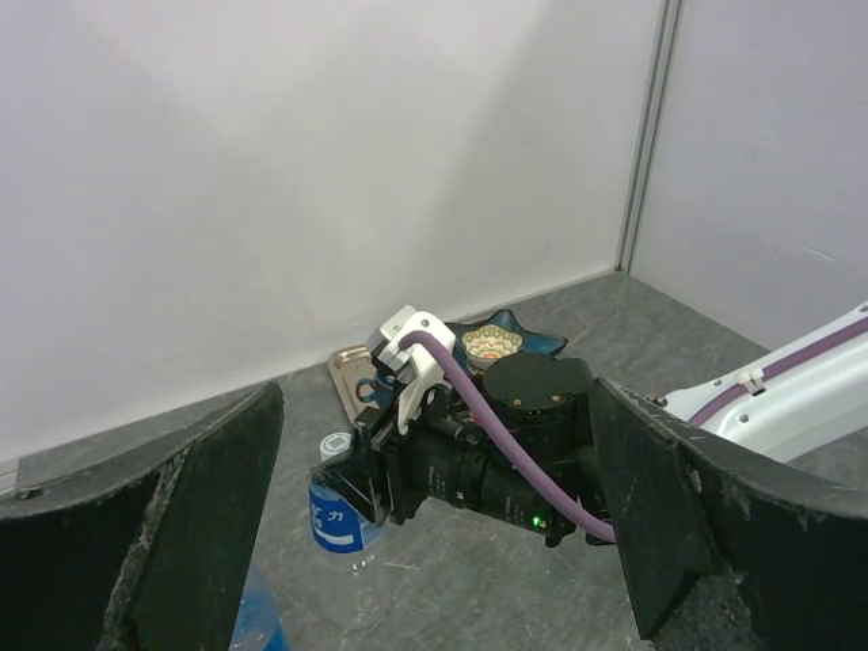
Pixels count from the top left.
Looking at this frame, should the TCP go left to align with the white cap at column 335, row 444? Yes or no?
Yes
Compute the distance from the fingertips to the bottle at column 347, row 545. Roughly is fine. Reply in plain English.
The gap between the jaw tips and the bottle at column 347, row 545 is about 35 centimeters.
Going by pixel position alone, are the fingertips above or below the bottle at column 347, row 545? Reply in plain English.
In the photo, the fingertips are above the bottle at column 347, row 545.
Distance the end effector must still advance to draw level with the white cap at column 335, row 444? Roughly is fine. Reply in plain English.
Depth-wise, along the approach, the white cap at column 335, row 444 lies in front of the fingers by 13 centimeters.
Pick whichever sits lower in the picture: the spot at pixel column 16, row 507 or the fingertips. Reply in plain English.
In the picture, the spot at pixel column 16, row 507 appears lower than the fingertips.
